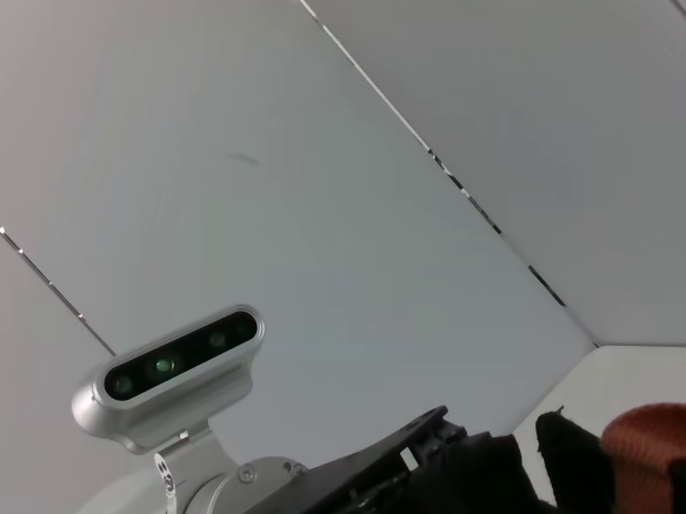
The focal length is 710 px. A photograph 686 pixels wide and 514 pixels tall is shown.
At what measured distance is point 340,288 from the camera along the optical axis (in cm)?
78.3

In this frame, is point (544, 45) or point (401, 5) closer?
point (544, 45)

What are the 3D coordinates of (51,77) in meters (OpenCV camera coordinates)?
(-0.299, -0.185, 0.737)

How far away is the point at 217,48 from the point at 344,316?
324 mm

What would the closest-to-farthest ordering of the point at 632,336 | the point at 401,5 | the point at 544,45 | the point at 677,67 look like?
the point at 677,67 < the point at 544,45 < the point at 401,5 < the point at 632,336

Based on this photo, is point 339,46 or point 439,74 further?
point 339,46

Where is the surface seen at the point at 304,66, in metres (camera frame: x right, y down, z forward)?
(-0.043, -0.213, 0.796)

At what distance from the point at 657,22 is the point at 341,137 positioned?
1.293 feet

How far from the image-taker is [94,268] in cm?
73.0

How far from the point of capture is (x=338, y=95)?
802 millimetres

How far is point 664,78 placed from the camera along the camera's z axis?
0.49 m

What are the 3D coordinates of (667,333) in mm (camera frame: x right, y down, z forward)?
(317, 75, 702)

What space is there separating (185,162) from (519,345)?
0.43 metres

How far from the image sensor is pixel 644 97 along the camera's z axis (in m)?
0.52

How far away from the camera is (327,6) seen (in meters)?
0.78

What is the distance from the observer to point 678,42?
1.513 feet

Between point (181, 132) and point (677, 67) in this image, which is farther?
point (181, 132)

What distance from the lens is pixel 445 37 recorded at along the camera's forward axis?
64.7cm

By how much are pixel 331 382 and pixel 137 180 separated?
29.7 centimetres

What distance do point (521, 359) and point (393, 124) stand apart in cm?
30.8

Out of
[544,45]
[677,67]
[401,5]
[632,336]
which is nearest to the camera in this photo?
[677,67]

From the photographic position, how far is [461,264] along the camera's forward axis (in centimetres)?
81.7

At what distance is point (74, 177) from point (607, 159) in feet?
1.68
